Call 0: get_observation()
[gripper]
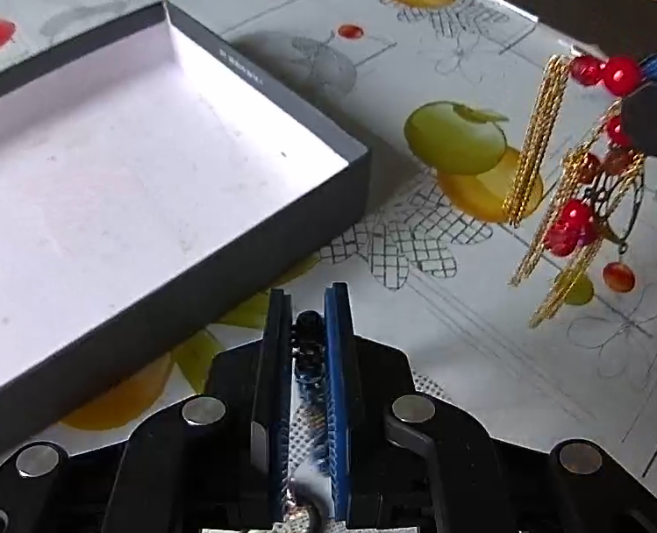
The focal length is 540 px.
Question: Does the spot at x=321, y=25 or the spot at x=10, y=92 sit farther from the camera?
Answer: the spot at x=321, y=25

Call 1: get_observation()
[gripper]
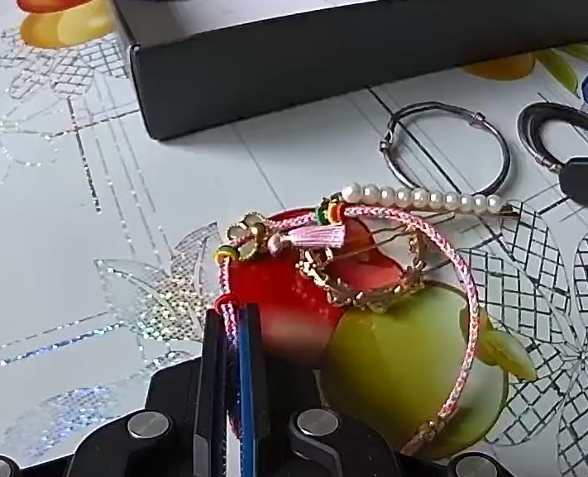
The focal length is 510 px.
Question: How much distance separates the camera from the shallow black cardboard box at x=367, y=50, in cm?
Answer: 17.7 centimetres

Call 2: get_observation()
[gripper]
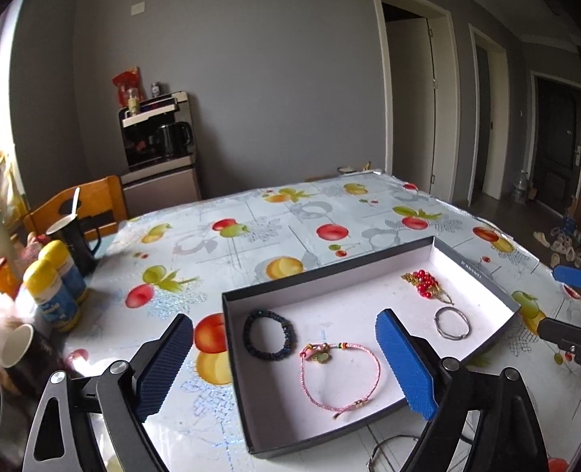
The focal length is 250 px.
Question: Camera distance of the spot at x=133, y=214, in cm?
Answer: 96.2 centimetres

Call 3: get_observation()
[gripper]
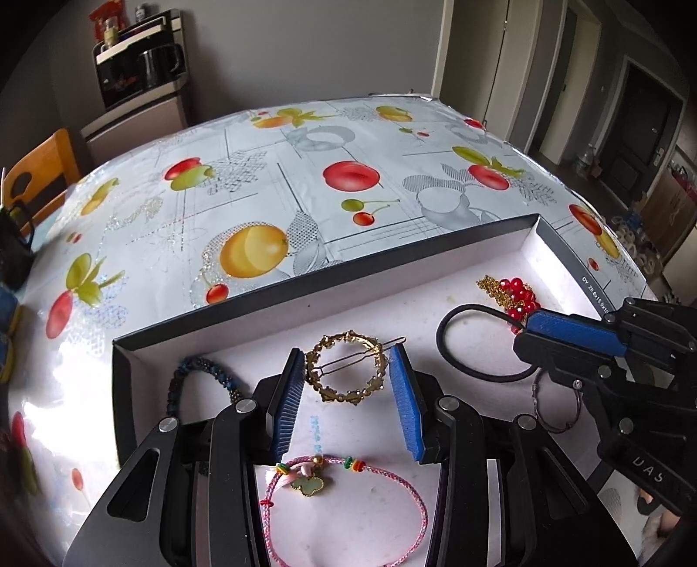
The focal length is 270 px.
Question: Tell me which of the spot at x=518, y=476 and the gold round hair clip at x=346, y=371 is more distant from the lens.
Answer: the gold round hair clip at x=346, y=371

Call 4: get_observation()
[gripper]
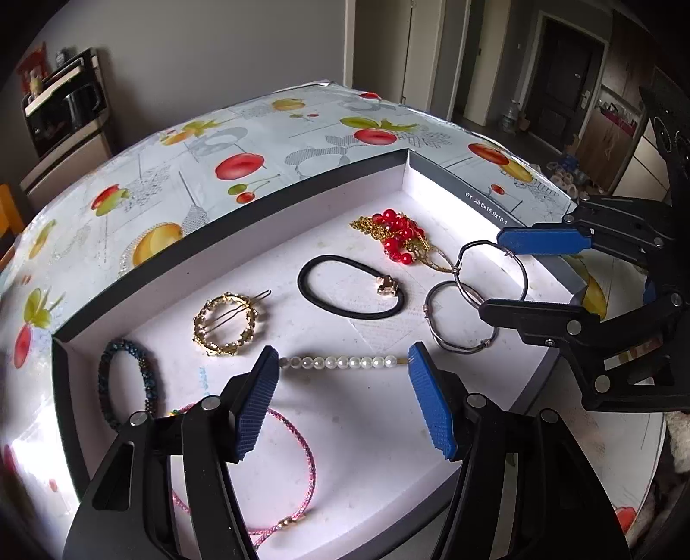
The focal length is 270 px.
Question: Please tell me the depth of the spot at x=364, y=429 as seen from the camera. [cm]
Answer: 10.9 centimetres

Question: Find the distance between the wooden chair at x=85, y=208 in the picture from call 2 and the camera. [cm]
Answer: 54.7 centimetres

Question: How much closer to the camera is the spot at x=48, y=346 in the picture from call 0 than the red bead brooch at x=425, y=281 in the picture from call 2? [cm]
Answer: 7.9 centimetres

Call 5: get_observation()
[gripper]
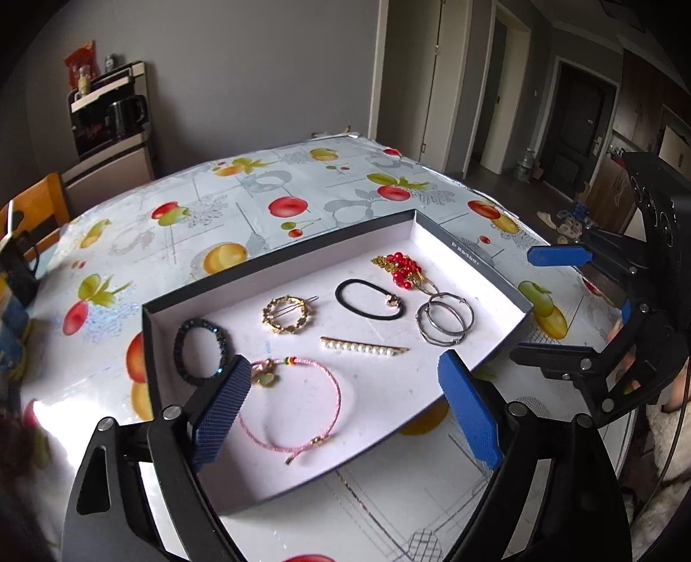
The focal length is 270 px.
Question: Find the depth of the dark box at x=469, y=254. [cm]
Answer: 24.0 centimetres

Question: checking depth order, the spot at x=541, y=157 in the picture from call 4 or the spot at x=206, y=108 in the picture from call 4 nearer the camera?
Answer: the spot at x=206, y=108 in the picture from call 4

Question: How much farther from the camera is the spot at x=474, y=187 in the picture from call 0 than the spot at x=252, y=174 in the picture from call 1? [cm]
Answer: 8.3 centimetres

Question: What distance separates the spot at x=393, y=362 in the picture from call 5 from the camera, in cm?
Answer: 19.7 centimetres

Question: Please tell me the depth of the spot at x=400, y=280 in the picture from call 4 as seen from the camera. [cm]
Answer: 15.8 centimetres

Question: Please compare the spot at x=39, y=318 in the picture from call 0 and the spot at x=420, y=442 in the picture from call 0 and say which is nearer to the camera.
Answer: the spot at x=420, y=442 in the picture from call 0

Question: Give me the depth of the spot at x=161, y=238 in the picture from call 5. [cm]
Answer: 29.7 centimetres

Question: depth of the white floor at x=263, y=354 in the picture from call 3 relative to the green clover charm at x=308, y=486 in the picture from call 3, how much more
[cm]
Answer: 3.9 centimetres

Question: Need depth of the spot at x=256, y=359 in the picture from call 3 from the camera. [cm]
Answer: 13.5 centimetres

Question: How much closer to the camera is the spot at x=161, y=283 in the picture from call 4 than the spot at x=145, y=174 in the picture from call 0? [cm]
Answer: 11.4 centimetres

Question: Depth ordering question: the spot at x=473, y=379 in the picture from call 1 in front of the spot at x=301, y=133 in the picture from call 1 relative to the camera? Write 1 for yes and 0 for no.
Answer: 1

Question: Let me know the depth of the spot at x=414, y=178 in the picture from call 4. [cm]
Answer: 19.8 centimetres

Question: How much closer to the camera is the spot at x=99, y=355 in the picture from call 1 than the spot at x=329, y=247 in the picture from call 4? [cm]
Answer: 4.5 centimetres

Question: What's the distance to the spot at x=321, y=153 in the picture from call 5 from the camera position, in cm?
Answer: 51.6 centimetres

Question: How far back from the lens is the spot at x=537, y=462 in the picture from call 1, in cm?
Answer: 11.6 centimetres

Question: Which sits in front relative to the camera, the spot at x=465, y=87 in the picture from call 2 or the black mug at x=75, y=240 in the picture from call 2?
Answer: the black mug at x=75, y=240 in the picture from call 2

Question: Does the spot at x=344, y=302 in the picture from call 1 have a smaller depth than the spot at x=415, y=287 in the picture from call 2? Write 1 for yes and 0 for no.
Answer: 1

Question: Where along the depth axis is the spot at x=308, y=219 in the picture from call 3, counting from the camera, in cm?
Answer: 20.6 centimetres

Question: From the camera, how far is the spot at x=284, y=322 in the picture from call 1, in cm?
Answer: 13.7 centimetres

